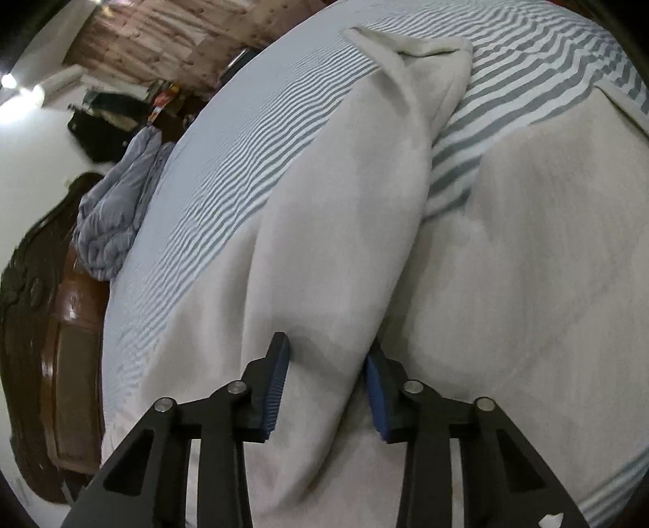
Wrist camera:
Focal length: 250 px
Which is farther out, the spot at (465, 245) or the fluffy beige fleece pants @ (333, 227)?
fluffy beige fleece pants @ (333, 227)
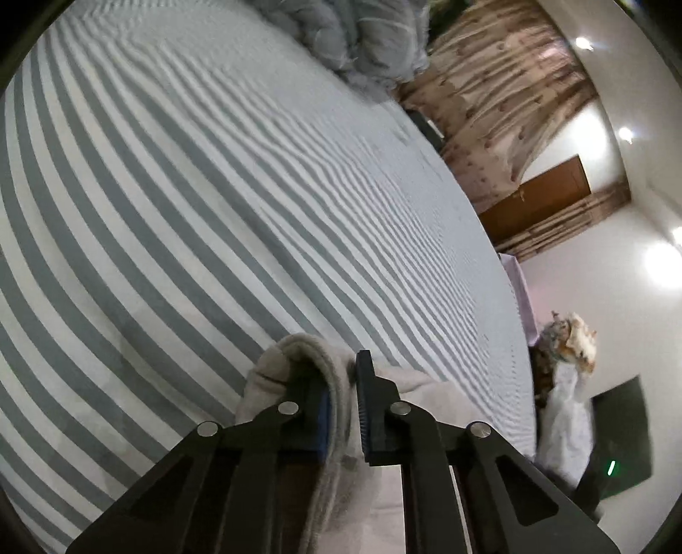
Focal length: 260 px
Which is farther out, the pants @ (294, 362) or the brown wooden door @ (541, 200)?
brown wooden door
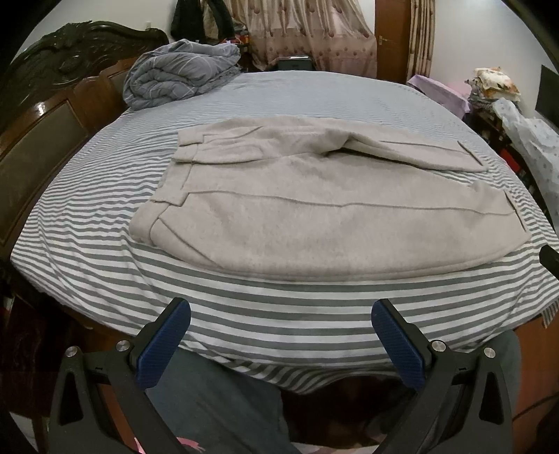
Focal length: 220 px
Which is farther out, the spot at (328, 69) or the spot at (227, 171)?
spot at (328, 69)
